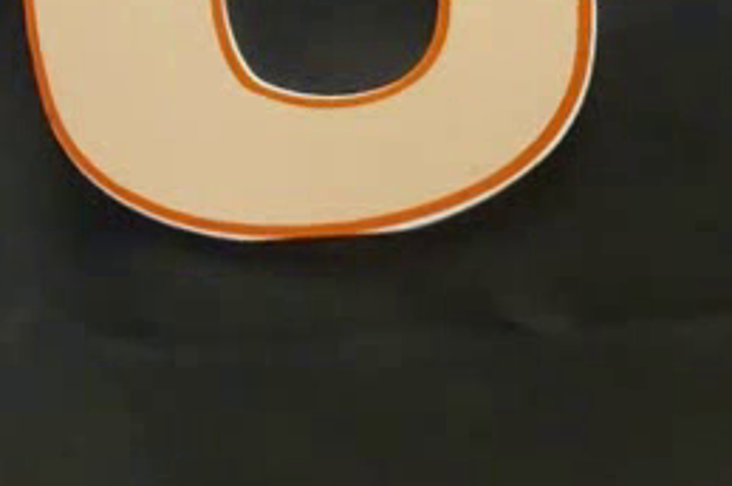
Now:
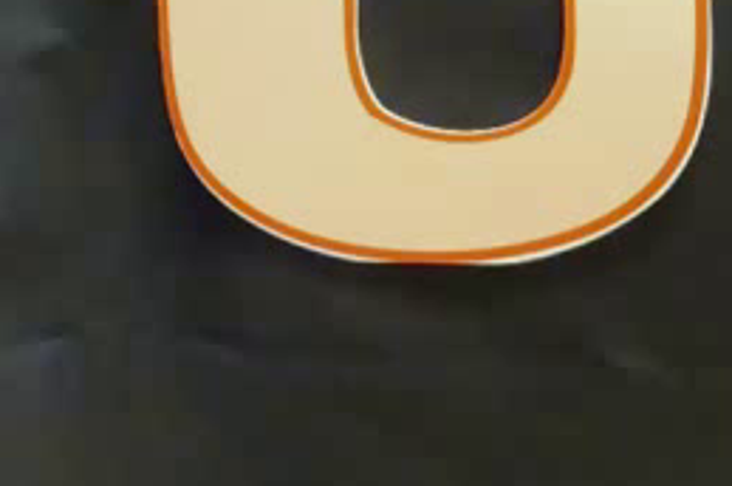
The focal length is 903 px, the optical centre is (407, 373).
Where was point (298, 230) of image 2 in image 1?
[181, 212]
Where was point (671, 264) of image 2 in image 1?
[577, 220]
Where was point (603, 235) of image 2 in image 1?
[499, 192]
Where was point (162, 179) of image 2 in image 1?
[46, 173]
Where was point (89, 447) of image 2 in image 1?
[1, 454]
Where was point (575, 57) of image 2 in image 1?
[451, 8]
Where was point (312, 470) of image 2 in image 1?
[227, 461]
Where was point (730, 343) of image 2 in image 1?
[646, 297]
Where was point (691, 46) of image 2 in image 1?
out of view
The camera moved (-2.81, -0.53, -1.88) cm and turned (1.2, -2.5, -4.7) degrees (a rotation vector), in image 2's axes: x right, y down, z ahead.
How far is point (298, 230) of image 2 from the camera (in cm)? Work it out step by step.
In image 1: (181, 212)
Lens distortion: too large to triangulate
Estimated depth ≈ 45.9 cm
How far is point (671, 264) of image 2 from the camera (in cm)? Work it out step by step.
In image 1: (577, 220)
Lens distortion: too large to triangulate
Estimated depth ≈ 44.3 cm
